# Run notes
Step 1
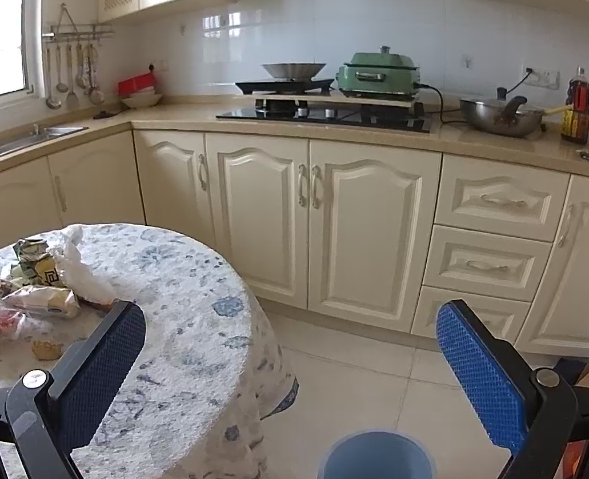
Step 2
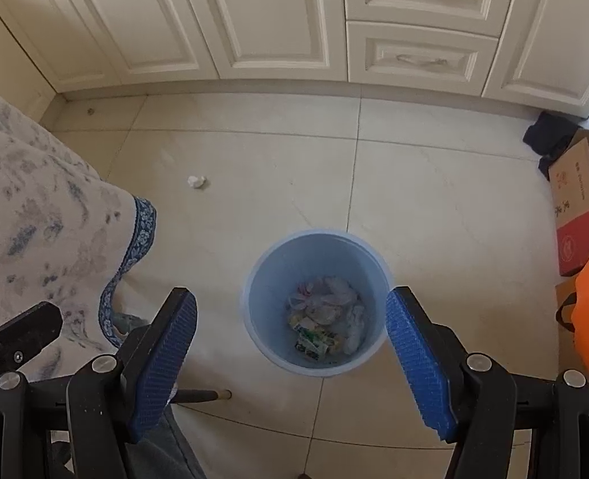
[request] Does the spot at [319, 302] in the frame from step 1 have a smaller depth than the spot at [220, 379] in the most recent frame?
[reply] no
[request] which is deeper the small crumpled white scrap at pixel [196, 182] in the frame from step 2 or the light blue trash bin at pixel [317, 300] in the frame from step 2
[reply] the small crumpled white scrap
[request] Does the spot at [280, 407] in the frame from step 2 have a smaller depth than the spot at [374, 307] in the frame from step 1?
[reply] yes
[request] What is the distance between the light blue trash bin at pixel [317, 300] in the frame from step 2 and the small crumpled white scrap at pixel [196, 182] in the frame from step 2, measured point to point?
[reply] 1.6 ft
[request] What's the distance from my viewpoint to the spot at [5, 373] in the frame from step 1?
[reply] 0.9 ft
